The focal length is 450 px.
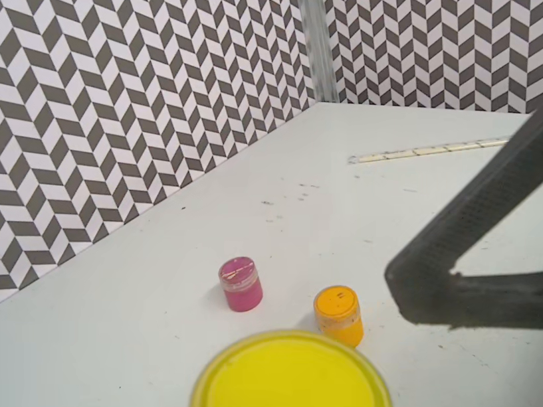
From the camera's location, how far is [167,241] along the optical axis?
0.528 meters

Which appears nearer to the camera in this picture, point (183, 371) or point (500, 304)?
point (500, 304)

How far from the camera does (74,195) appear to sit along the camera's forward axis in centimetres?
56.5

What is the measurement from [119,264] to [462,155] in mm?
421

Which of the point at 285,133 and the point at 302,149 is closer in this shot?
the point at 302,149

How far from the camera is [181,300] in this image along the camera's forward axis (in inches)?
16.90

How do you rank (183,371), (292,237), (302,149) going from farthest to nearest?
(302,149), (292,237), (183,371)

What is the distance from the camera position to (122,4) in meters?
0.560

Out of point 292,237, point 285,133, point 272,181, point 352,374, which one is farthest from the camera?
point 285,133

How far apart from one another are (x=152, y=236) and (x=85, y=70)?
8.27 inches

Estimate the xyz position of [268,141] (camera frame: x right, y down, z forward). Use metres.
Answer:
(-0.002, -0.094, 0.722)

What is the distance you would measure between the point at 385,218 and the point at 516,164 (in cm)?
36.9

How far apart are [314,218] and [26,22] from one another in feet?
1.242

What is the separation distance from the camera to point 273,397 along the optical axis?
6.8cm

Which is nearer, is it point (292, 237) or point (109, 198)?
point (292, 237)

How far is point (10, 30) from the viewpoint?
47.8 centimetres

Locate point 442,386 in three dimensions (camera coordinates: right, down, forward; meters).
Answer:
(0.111, 0.111, 0.294)

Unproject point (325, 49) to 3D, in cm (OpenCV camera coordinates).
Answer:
(10.3, -26.3, 80.9)

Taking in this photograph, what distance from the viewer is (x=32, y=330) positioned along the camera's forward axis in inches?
17.43

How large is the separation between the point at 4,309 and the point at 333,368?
0.521 metres

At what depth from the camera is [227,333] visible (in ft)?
1.240

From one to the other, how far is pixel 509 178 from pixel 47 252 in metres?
0.564

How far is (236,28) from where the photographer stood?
701 millimetres
